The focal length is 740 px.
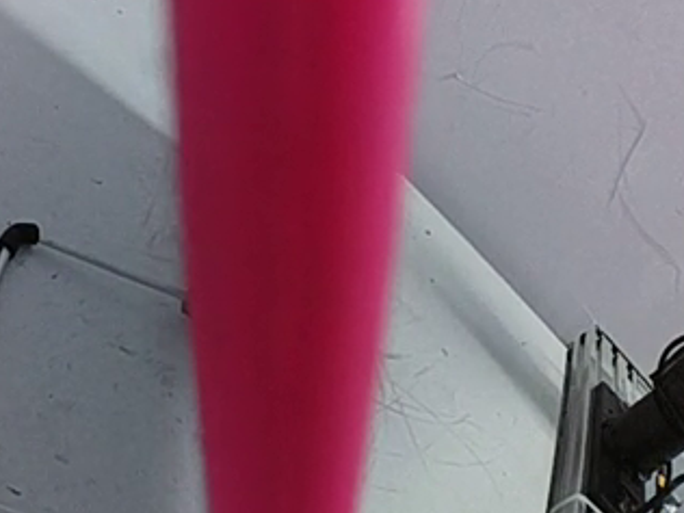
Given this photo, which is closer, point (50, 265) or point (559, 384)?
point (50, 265)

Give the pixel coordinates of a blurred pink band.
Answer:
(297, 193)

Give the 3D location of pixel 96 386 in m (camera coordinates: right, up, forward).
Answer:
(-0.109, -0.058, 0.312)

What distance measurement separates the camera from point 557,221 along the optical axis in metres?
0.760

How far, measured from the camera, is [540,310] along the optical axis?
793 millimetres

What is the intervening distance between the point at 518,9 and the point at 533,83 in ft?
0.251

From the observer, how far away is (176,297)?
1.283 feet

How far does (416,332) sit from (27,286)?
1.005ft

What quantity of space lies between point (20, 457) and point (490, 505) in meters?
0.307

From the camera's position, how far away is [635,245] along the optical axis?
739 millimetres

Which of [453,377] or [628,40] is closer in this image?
[453,377]

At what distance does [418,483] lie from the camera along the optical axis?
1.385ft

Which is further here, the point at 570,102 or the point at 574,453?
the point at 570,102

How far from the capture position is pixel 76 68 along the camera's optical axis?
1.590 ft

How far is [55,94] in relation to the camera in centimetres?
44.3

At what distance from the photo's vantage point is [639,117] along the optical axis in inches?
27.46

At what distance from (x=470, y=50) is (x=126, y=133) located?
0.403 m

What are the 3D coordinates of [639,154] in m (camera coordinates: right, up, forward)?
(0.305, 0.104, 0.710)
